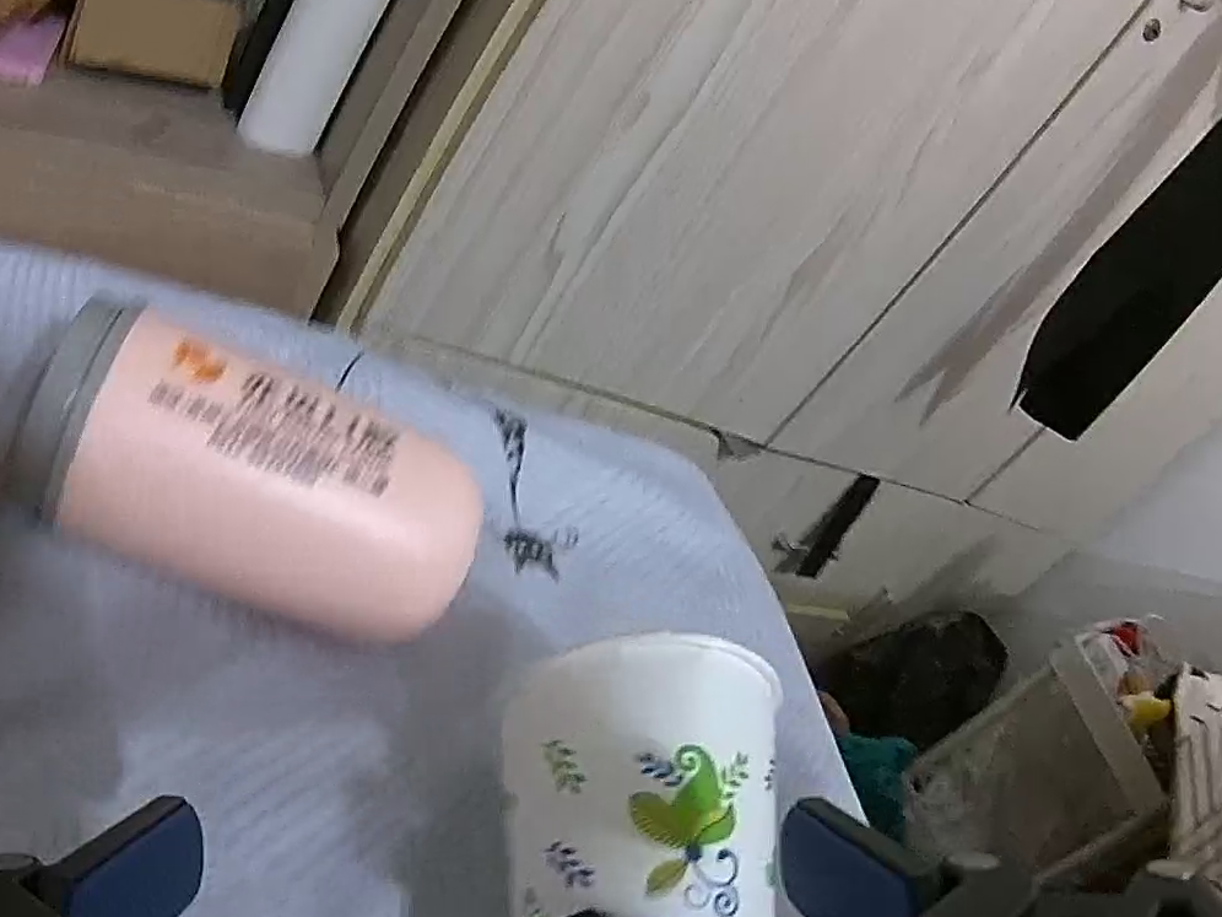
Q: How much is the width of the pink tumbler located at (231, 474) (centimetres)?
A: Roughly 5.6 cm.
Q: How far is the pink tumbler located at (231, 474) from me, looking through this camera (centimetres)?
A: Roughly 20.4 cm.
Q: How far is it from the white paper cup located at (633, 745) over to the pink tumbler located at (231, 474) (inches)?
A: Roughly 4.2 in.
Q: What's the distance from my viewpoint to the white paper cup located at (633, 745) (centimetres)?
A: Roughly 18.1 cm.
